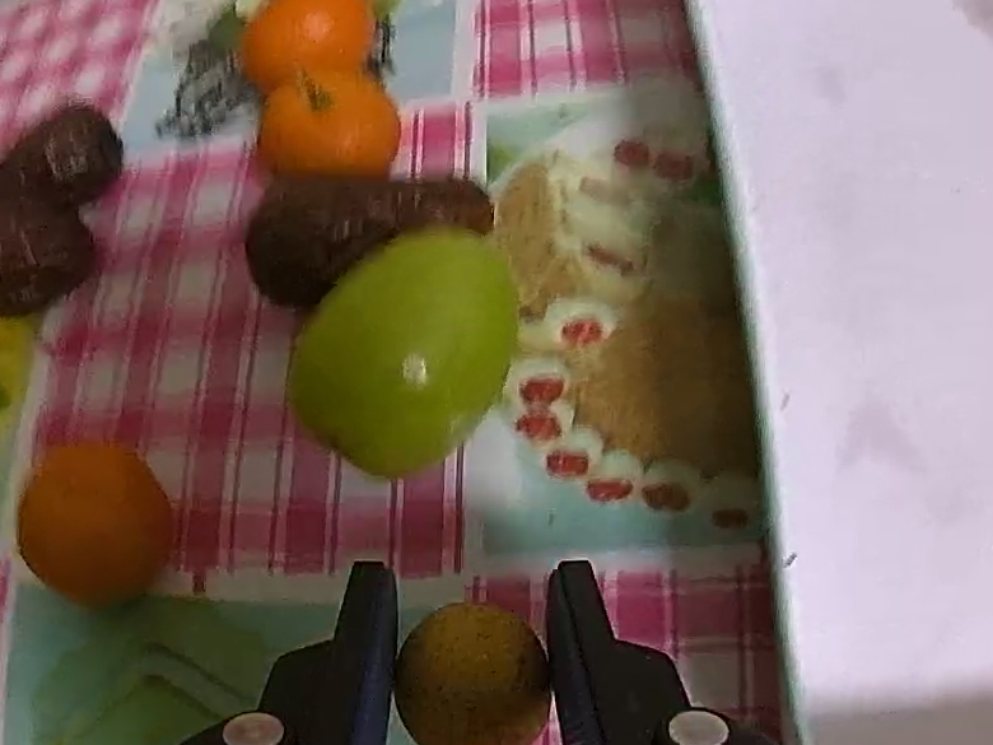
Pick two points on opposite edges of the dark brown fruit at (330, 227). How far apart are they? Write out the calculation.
Actual size: about 5.0 cm
Endpoints: (247, 265), (447, 174)
Size in pixels = sqrt((447 - 247)^2 + (265 - 174)^2) = 220 px
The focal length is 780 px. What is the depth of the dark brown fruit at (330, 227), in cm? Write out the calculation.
Distance = focal length * actual size / size in pixels = 780 * 5.0 / 220 = 17.7 cm
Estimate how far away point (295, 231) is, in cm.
16.5
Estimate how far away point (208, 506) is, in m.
0.175
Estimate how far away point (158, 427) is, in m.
0.187
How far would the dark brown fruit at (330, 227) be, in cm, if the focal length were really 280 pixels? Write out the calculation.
Distance = focal length * actual size / size in pixels = 280 * 5.0 / 220 = 6.4 cm
